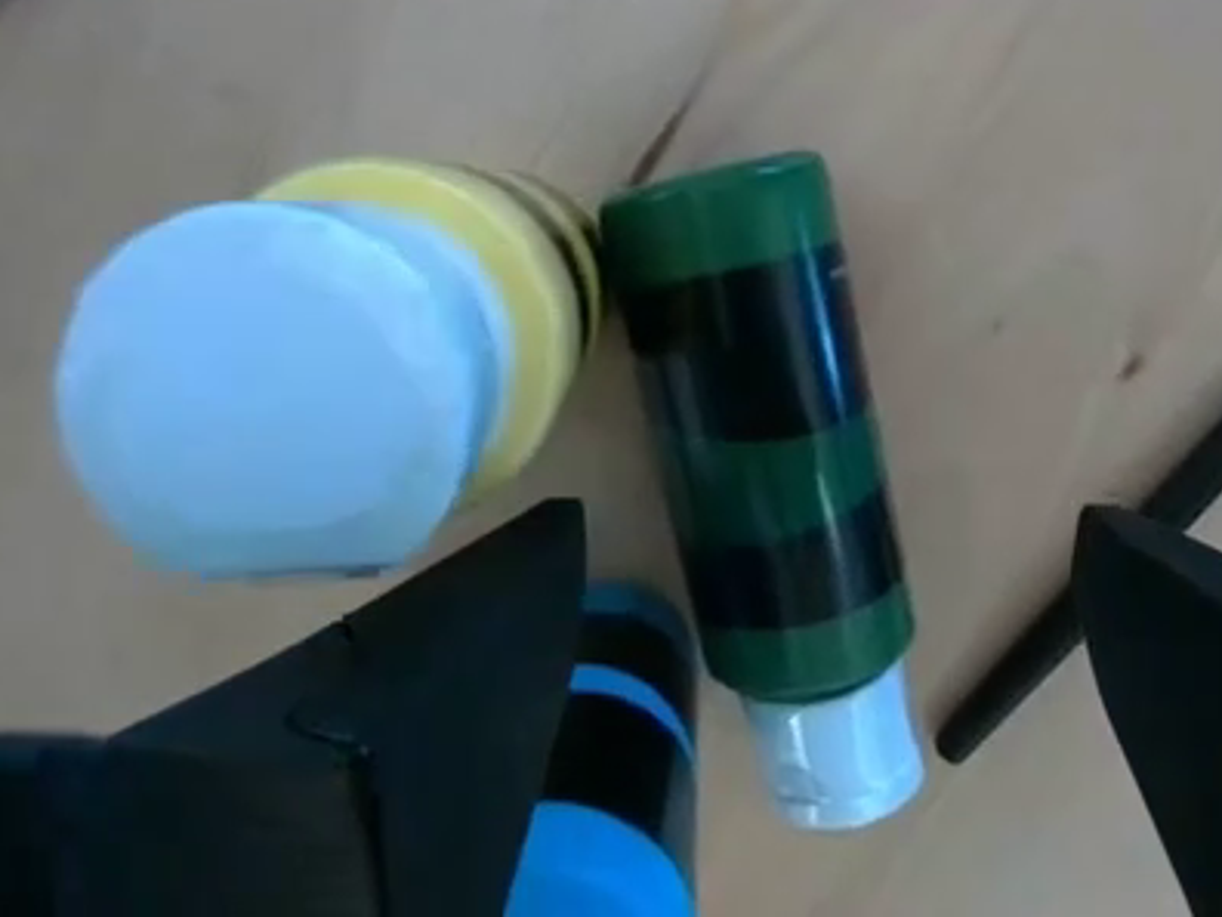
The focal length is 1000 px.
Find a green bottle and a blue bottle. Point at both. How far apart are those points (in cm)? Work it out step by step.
Green bottle: at (763, 436), depth ≈ 13.6 cm
Blue bottle: at (606, 795), depth ≈ 11.3 cm
Difference across the image ≈ 4.3 cm
Depth difference = 13.6 − 11.3 = 2.3 cm
Straight-line distance = √(difference across the image² + depth difference²) = √(4.3² + 2.3²) = 4.9 cm
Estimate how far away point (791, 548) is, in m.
0.139
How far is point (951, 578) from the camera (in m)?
0.175
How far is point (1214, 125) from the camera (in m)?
0.163
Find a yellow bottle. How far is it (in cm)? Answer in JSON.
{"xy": [340, 362], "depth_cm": 6.5}
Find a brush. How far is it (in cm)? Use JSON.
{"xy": [1220, 458], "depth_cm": 16.8}
